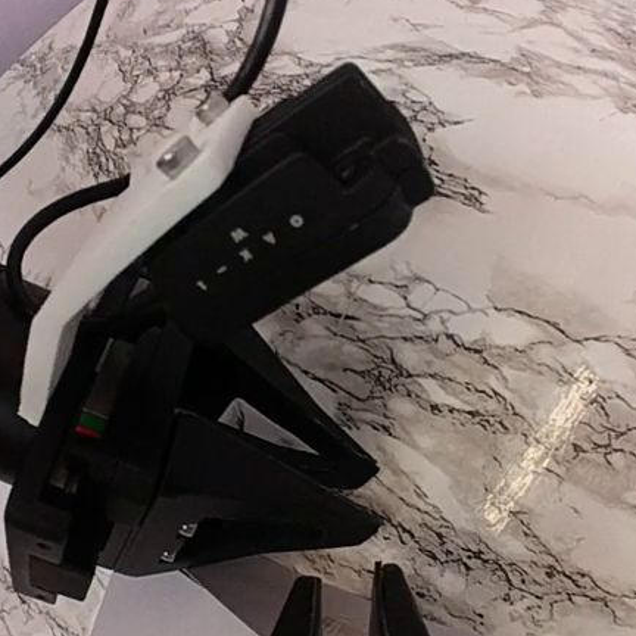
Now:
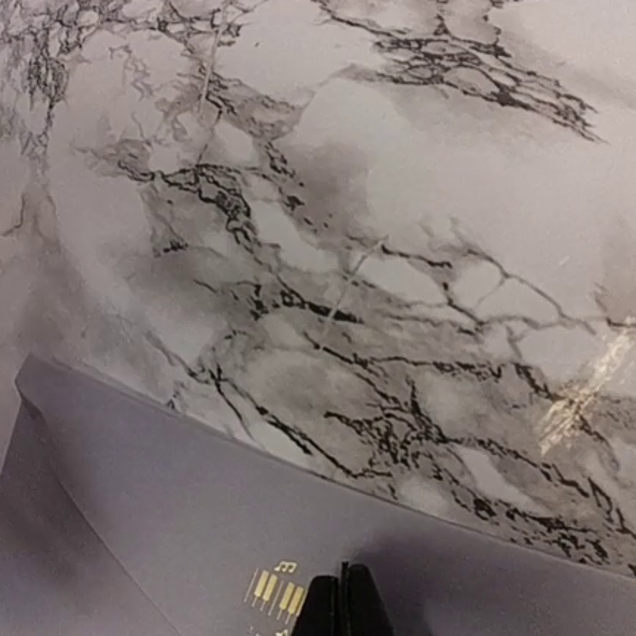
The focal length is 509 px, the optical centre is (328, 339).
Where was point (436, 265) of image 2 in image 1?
[399, 287]
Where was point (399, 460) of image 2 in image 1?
[387, 389]
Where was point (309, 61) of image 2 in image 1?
hidden
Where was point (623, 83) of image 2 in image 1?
[505, 176]
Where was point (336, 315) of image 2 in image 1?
[345, 317]
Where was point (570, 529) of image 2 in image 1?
[485, 415]
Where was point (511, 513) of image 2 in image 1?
[451, 410]
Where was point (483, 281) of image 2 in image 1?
[425, 293]
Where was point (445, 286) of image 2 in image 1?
[405, 297]
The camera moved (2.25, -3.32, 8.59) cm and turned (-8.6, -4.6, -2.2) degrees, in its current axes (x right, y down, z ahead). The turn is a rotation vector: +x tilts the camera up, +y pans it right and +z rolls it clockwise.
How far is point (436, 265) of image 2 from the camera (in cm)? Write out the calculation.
Same point in image 1: (399, 287)
Lens distortion: small
Corrected for the turn = (399, 287) rotated by (8.6, 4.6, 2.2) degrees = (447, 210)
Parallax in y = 210 - 265 = -55 px
Pixels from centre = 210 - 339 = -129 px
Depth = (focal length * move down - pixels from centre * move ahead) / parallax = (509 * (-3.32) - (-129) * 8.59) / (-55) = (-1689.88 - (-1108.11)) / (-55) = -581.77 / (-55) = 10.6 cm
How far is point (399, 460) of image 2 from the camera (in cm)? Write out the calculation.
Same point in image 1: (387, 389)
Lens distortion: small
Corrected for the turn = (387, 389) rotated by (8.6, 4.6, 2.2) degrees = (428, 316)
Parallax in y = 316 - 460 = -144 px
Pixels from centre = 316 - 339 = -23 px
Depth = (focal length * move down - pixels from centre * move ahead) / parallax = (509 * (-3.32) - (-23) * 8.59) / (-144) = (-1689.88 - (-197.57)) / (-144) = -1492.31 / (-144) = 10.4 cm
